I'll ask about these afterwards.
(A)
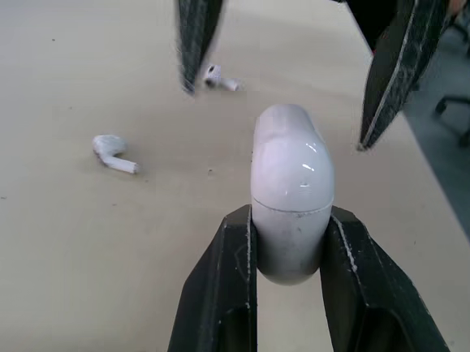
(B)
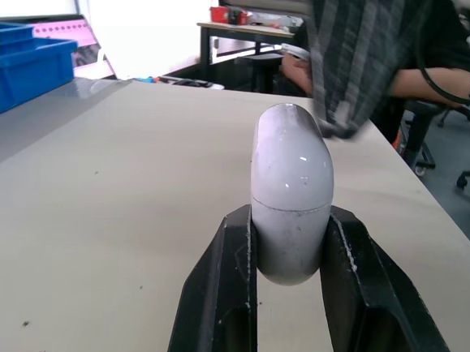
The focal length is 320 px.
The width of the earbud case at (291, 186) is 0.8 in.
